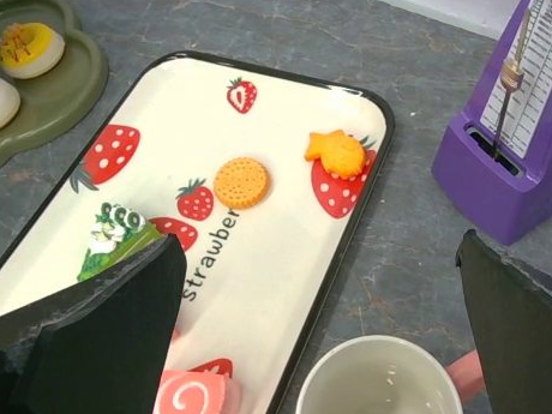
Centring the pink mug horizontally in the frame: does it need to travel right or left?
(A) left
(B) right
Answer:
A
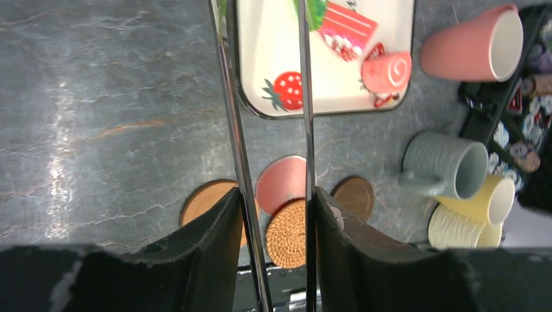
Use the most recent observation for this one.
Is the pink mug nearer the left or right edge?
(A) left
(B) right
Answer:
B
